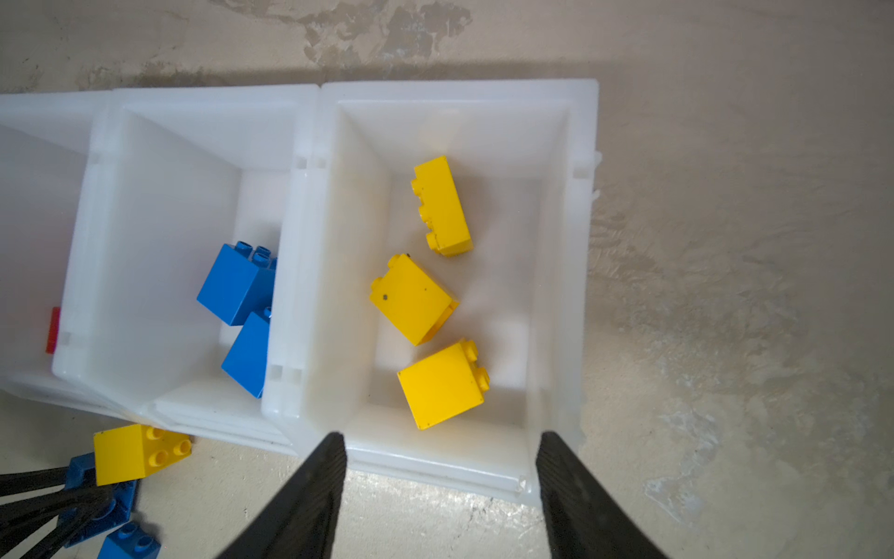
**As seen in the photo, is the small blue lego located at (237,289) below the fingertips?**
No.

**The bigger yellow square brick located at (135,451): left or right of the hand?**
With respect to the fingers, the bigger yellow square brick located at (135,451) is located on the left.

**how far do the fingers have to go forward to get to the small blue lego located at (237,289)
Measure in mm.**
Measured along the approach axis, the fingertips are short of the small blue lego located at (237,289) by 108 millimeters.

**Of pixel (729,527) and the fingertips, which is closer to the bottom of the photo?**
Pixel (729,527) is closer to the bottom edge than the fingertips.

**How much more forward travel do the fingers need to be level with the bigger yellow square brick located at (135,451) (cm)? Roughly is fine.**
In the pointing direction, the distance still to close between the jaws and the bigger yellow square brick located at (135,451) is 7 centimeters.

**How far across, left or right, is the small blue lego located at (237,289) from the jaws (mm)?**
To line the gripper up with the small blue lego located at (237,289), it needs to move 123 millimeters to the left.

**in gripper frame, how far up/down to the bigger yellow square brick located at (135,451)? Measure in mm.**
The up/down move of the end effector in its own frame that lines it up with the bigger yellow square brick located at (135,451) is 100 millimeters down.

